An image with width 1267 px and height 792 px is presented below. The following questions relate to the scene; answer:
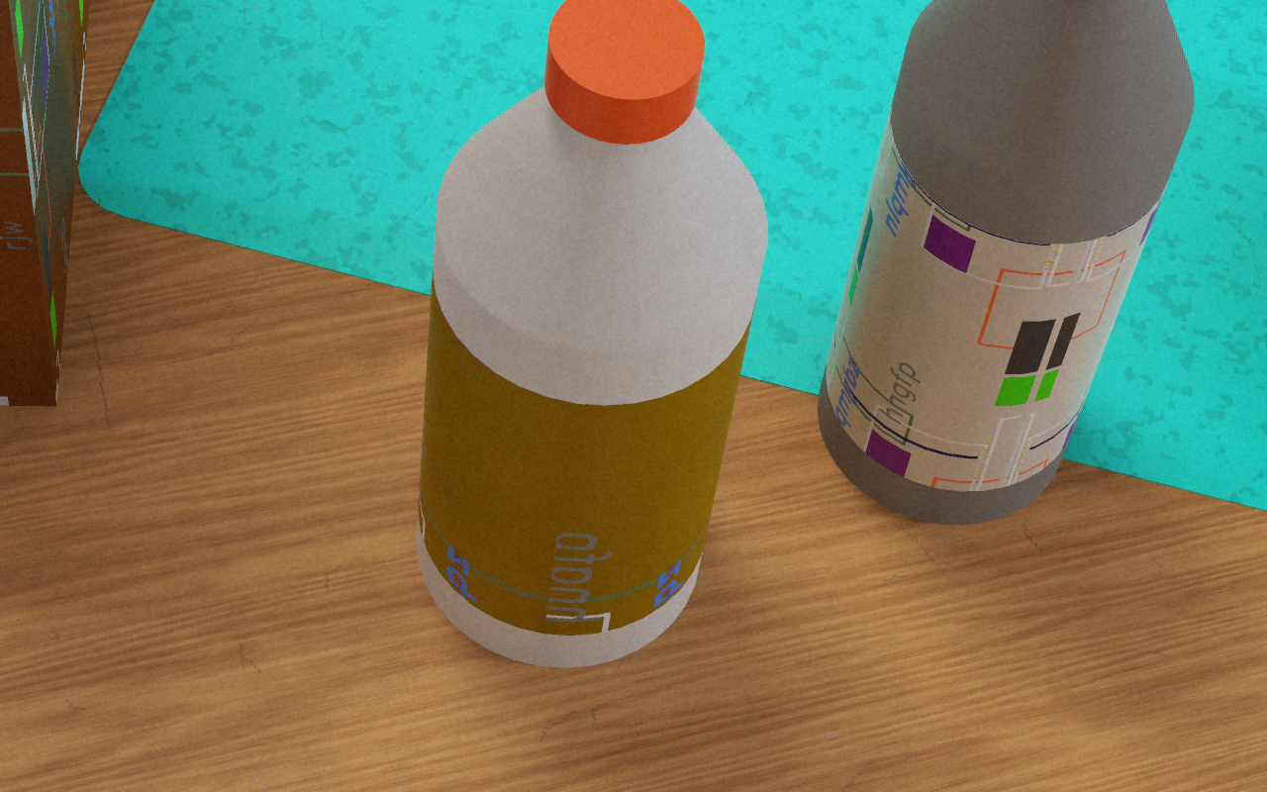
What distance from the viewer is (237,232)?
744 millimetres

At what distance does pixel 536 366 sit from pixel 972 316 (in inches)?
4.45

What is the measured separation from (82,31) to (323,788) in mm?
227

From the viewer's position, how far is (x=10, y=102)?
2.021ft

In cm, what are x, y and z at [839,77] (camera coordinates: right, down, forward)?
(5.6, -8.7, 79.4)

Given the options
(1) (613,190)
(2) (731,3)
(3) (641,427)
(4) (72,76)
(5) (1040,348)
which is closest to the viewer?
(1) (613,190)

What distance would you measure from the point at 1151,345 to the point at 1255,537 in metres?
0.061

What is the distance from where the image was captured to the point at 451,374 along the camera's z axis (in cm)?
61.1

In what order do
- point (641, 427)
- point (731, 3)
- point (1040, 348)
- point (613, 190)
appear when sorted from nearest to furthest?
point (613, 190)
point (641, 427)
point (1040, 348)
point (731, 3)

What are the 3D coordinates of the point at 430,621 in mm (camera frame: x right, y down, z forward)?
(-48, 53, 683)

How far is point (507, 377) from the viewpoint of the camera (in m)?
0.593

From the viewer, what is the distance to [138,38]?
30.66 inches

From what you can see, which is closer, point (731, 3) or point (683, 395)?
point (683, 395)

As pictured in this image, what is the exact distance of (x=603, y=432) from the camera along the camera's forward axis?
1.969 feet

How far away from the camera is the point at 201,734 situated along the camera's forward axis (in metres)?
0.661

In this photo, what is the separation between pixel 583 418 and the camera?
596 millimetres

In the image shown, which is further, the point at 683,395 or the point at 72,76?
the point at 72,76

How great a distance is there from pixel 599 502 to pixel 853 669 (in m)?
0.097

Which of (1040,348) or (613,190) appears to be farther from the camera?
(1040,348)

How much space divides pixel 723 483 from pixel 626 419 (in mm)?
120

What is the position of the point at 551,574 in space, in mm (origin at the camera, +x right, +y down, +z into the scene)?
(-18, 40, 646)

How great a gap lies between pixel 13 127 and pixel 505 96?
7.34 inches

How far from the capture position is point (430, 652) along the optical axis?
678 mm
